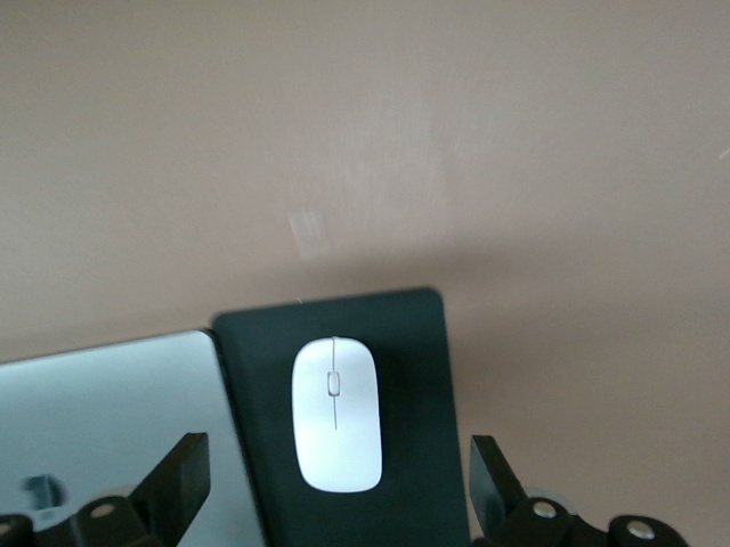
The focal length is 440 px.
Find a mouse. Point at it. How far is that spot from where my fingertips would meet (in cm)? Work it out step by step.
Where the fingertips would meet: pixel (340, 445), depth ≈ 16.4 cm
Mouse: pixel (335, 405), depth ≈ 29.8 cm
Forward = object depth − fingertip depth = 29.8 − 16.4 = 13.4 cm
Right of the fingertips ≈ -1.2 cm
Down from the fingertips ≈ 2.3 cm
Total distance = √(forward² + right² + down²) = √(13.4² + (-1.2)² + 2.3²) = 13.6 cm
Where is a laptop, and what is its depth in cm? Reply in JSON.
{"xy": [92, 416], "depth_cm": 31.0}
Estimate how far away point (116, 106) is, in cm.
28.5
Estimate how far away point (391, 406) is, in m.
0.307
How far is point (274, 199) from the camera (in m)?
0.289
